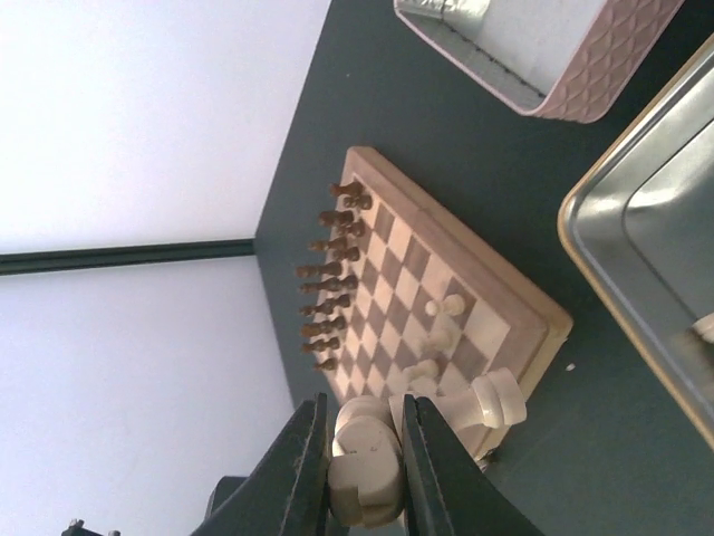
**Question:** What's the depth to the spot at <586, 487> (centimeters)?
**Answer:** Around 27.0cm.

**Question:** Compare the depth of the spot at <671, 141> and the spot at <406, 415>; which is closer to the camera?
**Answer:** The spot at <406, 415>.

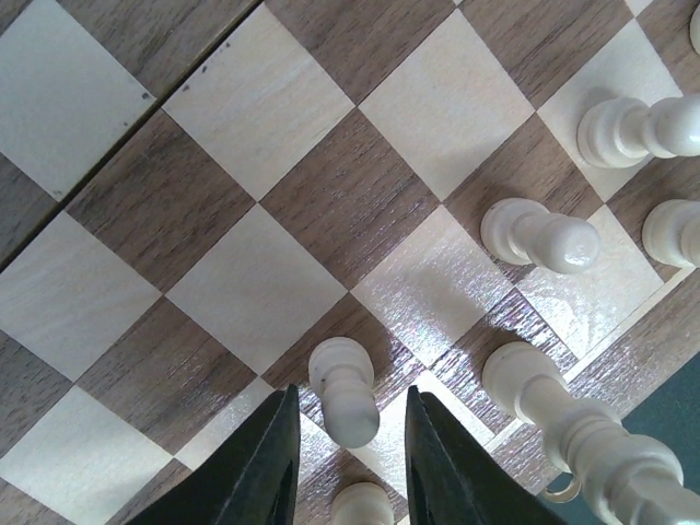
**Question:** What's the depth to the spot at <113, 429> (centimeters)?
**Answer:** Around 10.4cm.

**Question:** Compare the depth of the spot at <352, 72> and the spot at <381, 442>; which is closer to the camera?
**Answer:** The spot at <352, 72>.

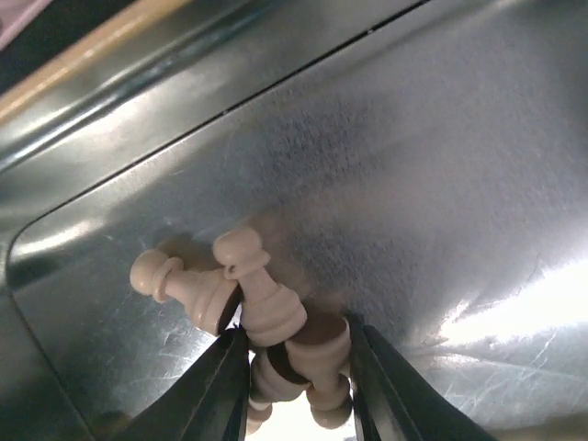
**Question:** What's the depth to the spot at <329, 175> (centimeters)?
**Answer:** Around 9.0cm.

